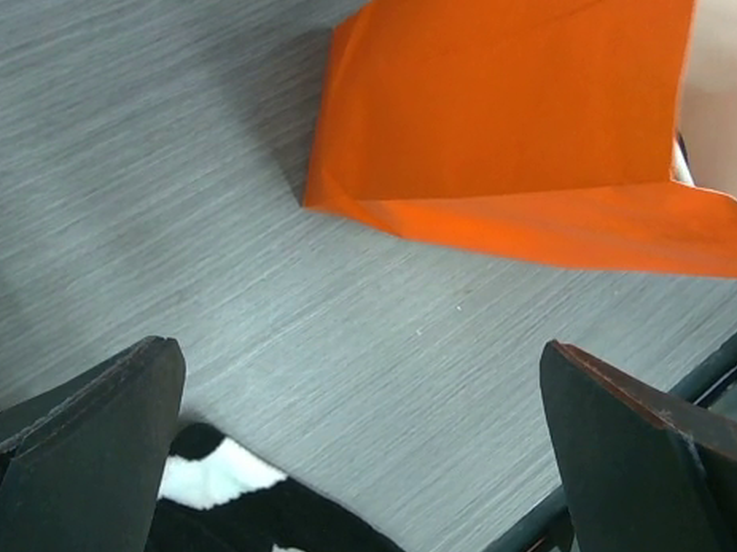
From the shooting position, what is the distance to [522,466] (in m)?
0.47

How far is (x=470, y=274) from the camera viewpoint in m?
0.43

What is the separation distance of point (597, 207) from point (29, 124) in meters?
0.28

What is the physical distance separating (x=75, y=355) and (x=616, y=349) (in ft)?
1.28

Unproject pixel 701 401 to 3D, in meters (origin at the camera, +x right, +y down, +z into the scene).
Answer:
(0.302, 0.114, 0.560)

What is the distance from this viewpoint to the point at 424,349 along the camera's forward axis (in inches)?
16.66

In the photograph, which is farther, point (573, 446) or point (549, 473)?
point (549, 473)

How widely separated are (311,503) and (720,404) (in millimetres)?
388

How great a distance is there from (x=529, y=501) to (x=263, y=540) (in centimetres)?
21.7

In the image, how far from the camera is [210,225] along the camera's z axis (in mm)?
358

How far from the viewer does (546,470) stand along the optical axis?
47.6 centimetres

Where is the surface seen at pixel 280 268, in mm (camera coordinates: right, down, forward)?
(-53, -5, 377)

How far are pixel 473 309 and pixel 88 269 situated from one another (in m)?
0.25

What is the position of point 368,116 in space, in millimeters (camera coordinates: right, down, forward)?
(0, -73, 286)

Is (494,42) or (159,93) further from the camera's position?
(159,93)

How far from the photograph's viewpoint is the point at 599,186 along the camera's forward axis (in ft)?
0.51

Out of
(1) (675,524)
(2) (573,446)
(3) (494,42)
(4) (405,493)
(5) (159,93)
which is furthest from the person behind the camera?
(4) (405,493)

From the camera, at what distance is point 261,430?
38.1cm

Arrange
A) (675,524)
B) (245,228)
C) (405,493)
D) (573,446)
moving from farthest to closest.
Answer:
(405,493) → (245,228) → (573,446) → (675,524)

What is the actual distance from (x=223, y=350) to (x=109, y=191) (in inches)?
4.30

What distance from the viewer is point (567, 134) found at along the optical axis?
16.8 centimetres

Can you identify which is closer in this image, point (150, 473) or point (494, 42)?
point (150, 473)

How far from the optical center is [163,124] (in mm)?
343
